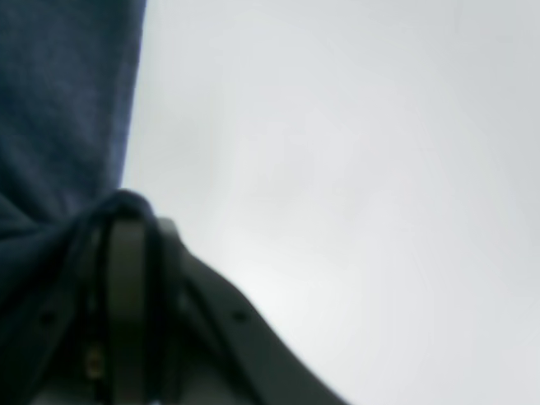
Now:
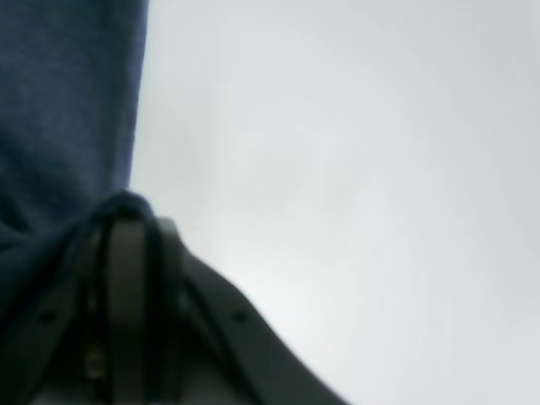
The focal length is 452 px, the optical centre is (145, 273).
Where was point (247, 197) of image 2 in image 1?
[256, 151]
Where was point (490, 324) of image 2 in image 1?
[505, 294]
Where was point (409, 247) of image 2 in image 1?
[426, 210]
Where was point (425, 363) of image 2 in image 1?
[436, 333]
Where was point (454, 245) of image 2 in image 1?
[473, 210]
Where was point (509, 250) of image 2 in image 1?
[529, 217]
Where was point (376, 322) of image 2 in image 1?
[388, 289]
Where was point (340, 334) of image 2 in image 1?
[350, 301]
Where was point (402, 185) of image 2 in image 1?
[422, 143]
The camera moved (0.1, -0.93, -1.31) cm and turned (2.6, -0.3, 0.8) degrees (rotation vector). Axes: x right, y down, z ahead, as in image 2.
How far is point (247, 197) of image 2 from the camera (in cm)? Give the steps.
Match in image 1: (256, 151)
Lens distortion: small
Corrected for the turn = (256, 151) rotated by (-2.6, 0.3, -0.8) degrees = (256, 171)
Disparity in y = 171 - 197 = -26 px
Pixels from centre = 171 - 273 = -102 px
Depth = (focal length · move down - pixels from centre · move ahead) / disparity = (452 · (-0.93) - (-102) · (-1.31)) / (-26) = (-420.36 - 133.62) / (-26) = -553.98 / (-26) = 21.3 cm
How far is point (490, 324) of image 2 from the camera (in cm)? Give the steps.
Match in image 1: (505, 294)
Lens distortion: small
Corrected for the turn = (505, 294) rotated by (-2.6, 0.3, -0.8) degrees = (510, 310)
Disparity in x = 510 - 490 = 20 px
Pixels from centre = 510 - 145 = 365 px
Depth = (focal length · move right - pixels from centre · move ahead) / disparity = (452 · 0.1 - 365 · (-1.31)) / 20 = (45.2 - (-478.15)) / 20 = 523.35 / 20 = 26.2 cm
